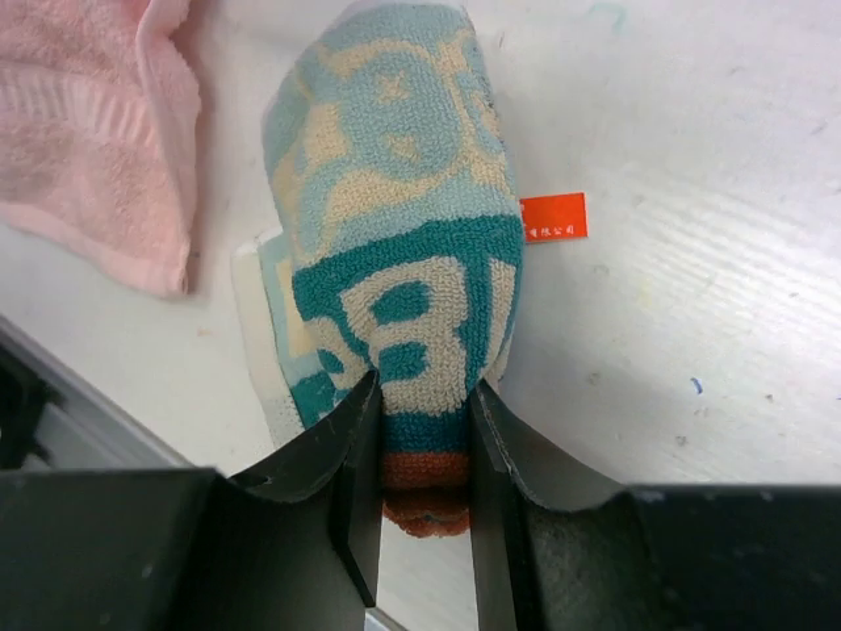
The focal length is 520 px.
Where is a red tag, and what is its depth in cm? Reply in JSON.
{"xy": [552, 217], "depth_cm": 17.3}
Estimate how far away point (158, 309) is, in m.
0.24
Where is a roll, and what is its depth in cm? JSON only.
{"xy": [394, 237], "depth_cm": 12.3}
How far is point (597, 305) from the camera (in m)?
0.17
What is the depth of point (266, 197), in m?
0.22
